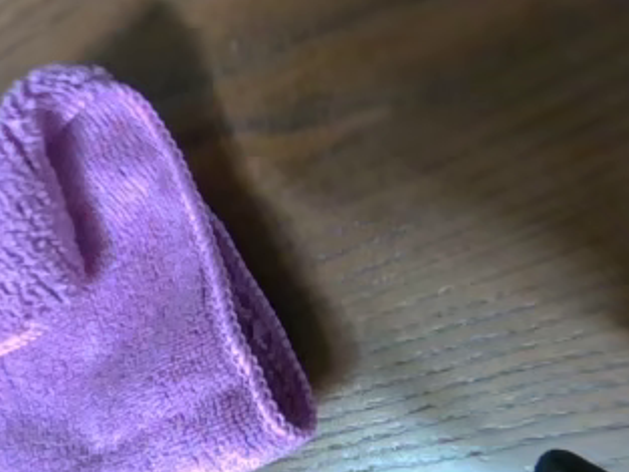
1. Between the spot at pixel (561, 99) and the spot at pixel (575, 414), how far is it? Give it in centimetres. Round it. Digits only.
6
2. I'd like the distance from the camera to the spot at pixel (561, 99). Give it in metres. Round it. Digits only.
0.14
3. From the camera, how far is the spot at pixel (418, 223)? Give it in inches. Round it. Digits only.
6
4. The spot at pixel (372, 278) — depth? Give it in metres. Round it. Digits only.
0.15
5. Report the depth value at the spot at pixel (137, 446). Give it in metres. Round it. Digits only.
0.16
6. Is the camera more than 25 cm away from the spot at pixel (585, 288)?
no
